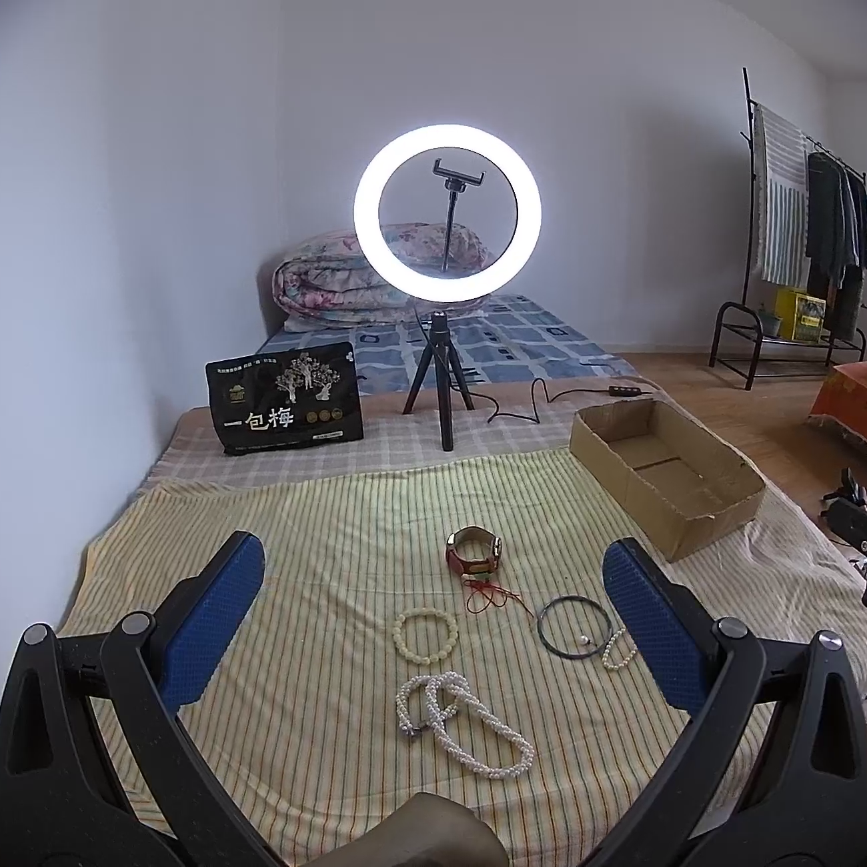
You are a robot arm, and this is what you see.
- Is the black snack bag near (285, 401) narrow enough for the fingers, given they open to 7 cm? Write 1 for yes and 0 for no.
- 0
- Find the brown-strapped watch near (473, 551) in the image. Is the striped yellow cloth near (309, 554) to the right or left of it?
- left
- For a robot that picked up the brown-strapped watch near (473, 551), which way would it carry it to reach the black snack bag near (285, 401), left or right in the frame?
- left
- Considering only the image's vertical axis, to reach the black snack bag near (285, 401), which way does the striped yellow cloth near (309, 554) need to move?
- up
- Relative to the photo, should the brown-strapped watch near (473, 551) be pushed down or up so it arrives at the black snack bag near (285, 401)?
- up
